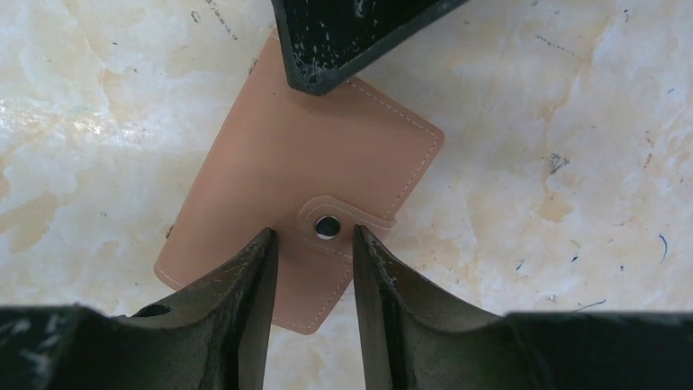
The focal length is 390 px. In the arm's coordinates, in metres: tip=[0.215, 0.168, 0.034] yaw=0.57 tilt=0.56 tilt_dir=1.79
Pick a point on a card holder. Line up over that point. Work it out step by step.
Card holder: at (318, 159)
Going straight down, the gripper lands at: (314, 232)
Error right in the image ≈ 0.002 m
Error up in the image ≈ 0.027 m
Image right, in the arm's axes = (cos(yaw), sin(yaw)) = (cos(0.57), sin(0.57)) = (0.842, 0.540)
Image up, in the arm's axes = (-sin(yaw), cos(yaw)) = (-0.540, 0.842)
Move = error right × image right + error up × image up = 0.002 × (0.842, 0.540) + 0.027 × (-0.540, 0.842) = (-0.013, 0.024) m
Goal = tip + move = (0.215, 0.168) + (-0.013, 0.024) = (0.202, 0.192) m
Length of the move = √((-0.013)² + 0.024²) = 0.027 m
Lined up already (within 0.02 m)? 0.027 ≥ 0.02, so no
